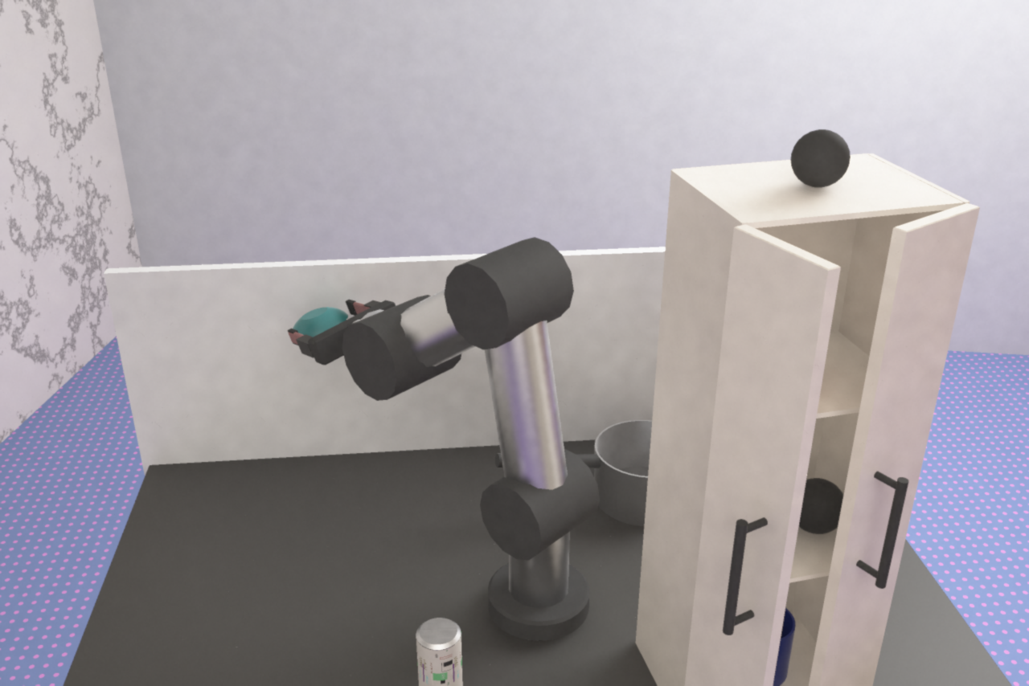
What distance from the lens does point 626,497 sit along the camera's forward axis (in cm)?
155.8

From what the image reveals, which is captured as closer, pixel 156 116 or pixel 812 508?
pixel 812 508

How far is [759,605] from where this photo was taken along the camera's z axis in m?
0.994

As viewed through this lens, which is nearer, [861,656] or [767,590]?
[767,590]

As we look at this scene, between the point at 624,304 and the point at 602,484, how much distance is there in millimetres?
309

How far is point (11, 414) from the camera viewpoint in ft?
10.902

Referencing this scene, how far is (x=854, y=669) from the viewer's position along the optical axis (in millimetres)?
1177

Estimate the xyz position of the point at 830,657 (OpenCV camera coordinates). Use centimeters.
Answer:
(35.8, 35.6, 112.7)

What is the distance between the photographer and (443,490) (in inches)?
65.36

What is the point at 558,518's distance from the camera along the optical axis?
1.276 m

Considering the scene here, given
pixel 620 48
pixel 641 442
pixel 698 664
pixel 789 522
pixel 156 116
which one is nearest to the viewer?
pixel 789 522

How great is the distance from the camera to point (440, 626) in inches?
46.66

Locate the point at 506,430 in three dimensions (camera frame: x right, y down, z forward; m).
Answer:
(-0.010, 0.111, 1.259)

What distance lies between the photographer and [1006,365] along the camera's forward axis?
3.765m

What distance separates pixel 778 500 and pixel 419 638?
476 millimetres

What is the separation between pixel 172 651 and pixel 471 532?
467 millimetres

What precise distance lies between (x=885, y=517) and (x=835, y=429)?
17.5cm

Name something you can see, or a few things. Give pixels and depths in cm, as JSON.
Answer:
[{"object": "bowl", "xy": [319, 320], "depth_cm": 153.6}]
